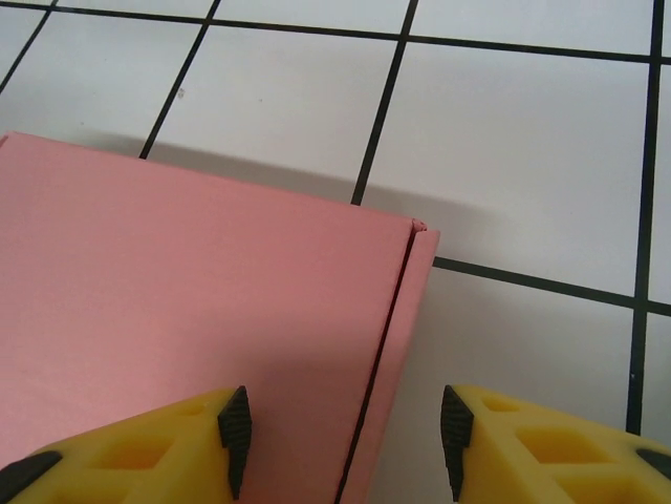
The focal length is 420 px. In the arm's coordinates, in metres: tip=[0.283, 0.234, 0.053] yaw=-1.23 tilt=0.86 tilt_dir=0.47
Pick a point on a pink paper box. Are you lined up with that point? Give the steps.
Pink paper box: at (159, 284)
Where the gripper would land if lowered straight down: (344, 409)
Error right in the picture ≈ -0.052 m
Error up in the picture ≈ 0.034 m
Picture right, in the arm's axes = (cos(yaw), sin(yaw)) = (cos(-1.23), sin(-1.23)) = (0.334, -0.942)
Picture up, in the arm's axes = (-sin(yaw), cos(yaw)) = (0.942, 0.334)
Move = error right × picture right + error up × picture up = -0.052 × (0.334, -0.942) + 0.034 × (0.942, 0.334) = (0.015, 0.060) m
Goal = tip + move = (0.283, 0.234) + (0.015, 0.060) = (0.298, 0.294) m
Distance to move = √(0.015² + 0.060²) = 0.062 m
Lined up (within 0.02 m)? 0.062 ≥ 0.02, so no
